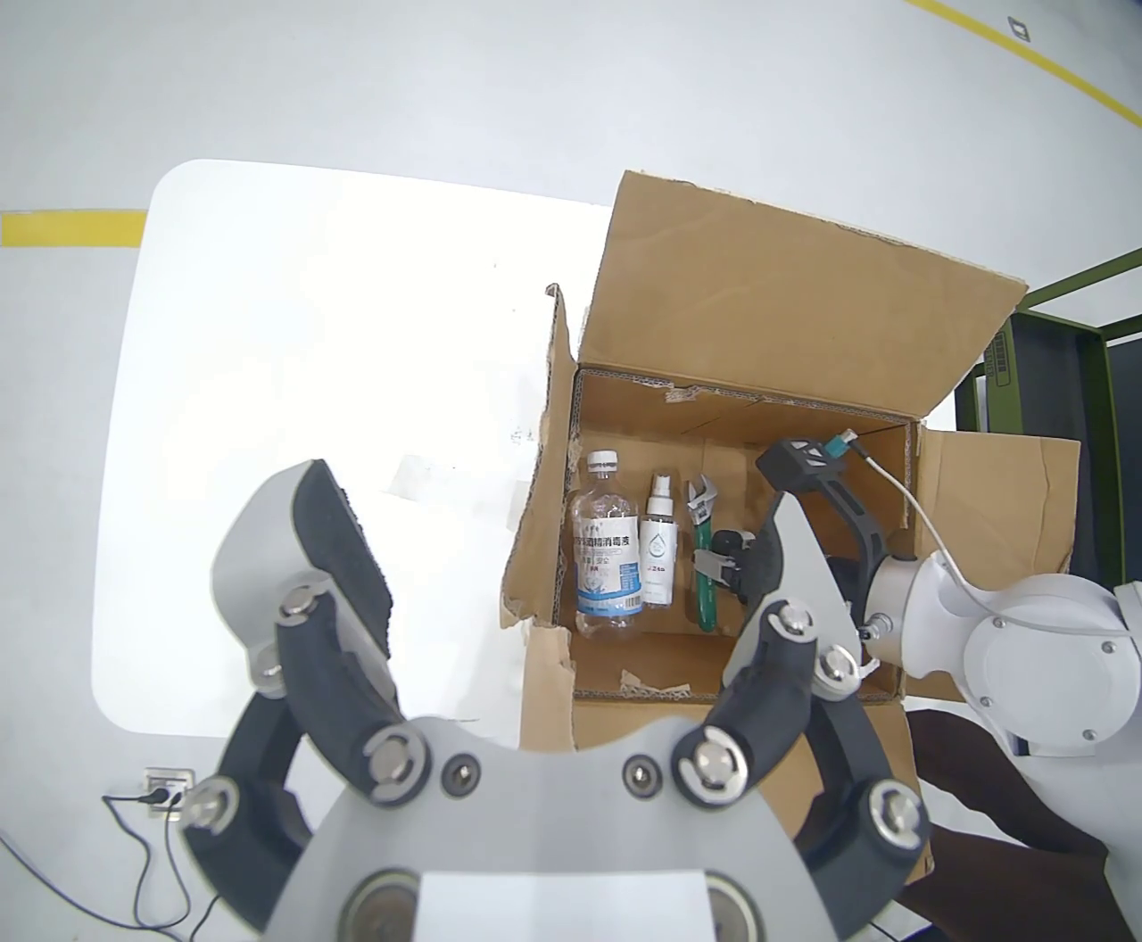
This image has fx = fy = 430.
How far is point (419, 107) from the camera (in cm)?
109.4
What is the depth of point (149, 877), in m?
0.82
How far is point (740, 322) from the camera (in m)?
0.29
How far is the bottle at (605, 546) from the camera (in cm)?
40.7
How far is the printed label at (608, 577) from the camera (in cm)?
39.5
